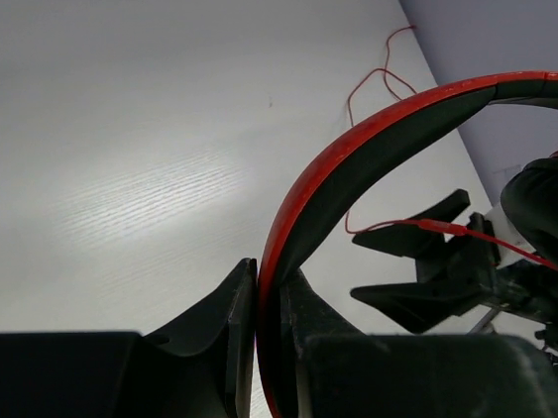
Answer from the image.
Of point (x=184, y=149) and point (x=430, y=250), which has the smaller depth?
Point (x=430, y=250), by the look of it.
Along the viewing direction, how far away is point (x=64, y=223)? Give it in millimetres. No need to be exact.
The depth is 421 millimetres.
What distance is point (x=2, y=130) from the camera at? Give it in millimetres. No need to be exact.
Close to 414 millimetres.
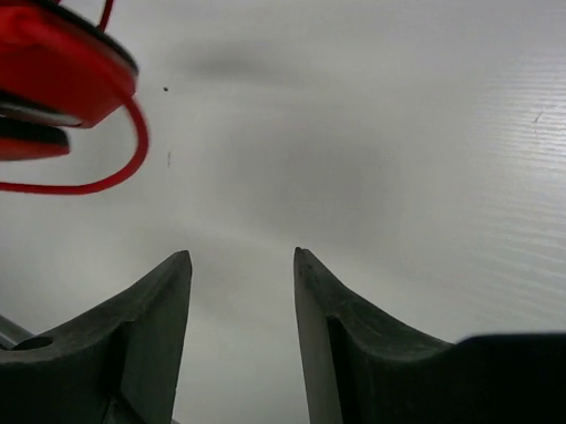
Of point (x=283, y=300) and point (x=211, y=39), which has the smaller depth?
Point (x=283, y=300), by the look of it.
Along the viewing direction, how far away is point (x=450, y=322)? Give it in millimetres. No need to be exact.
The depth is 236 millimetres.
What distance is point (x=137, y=369) from the camera at? Give it in millimetres. No need to be exact.
Close to 78 millimetres.
